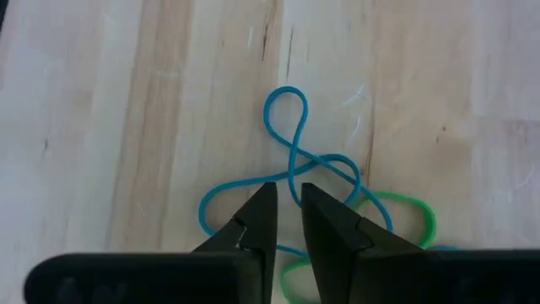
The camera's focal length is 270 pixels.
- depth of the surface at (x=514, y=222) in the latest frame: 4.6 in
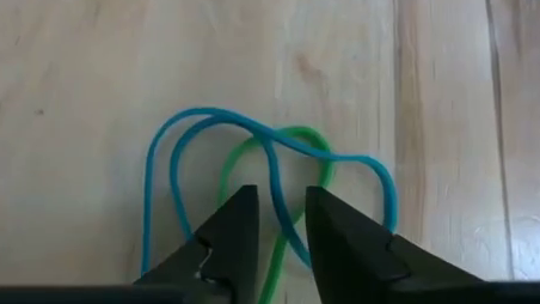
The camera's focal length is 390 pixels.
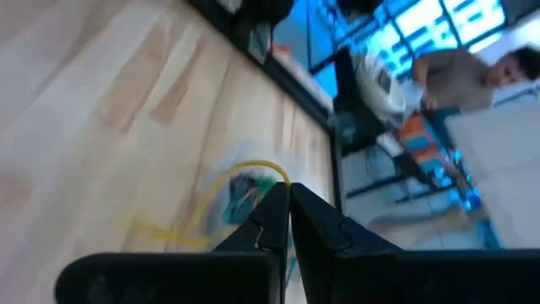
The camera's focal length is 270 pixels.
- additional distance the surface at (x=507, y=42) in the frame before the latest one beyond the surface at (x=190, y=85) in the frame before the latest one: 1.7 in
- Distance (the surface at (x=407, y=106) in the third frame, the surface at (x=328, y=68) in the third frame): 18.7 in
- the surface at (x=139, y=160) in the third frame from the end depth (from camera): 5.0 in
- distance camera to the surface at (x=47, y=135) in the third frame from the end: 5.1 in
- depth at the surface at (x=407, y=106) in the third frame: 57.6 in
